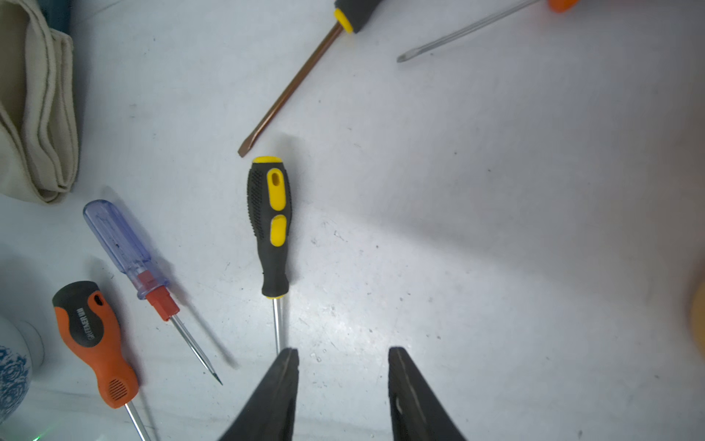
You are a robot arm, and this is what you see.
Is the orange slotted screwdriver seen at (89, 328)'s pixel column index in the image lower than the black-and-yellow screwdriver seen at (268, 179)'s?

yes

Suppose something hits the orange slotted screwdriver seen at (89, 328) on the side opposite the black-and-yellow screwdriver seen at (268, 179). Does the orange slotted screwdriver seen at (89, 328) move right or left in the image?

right

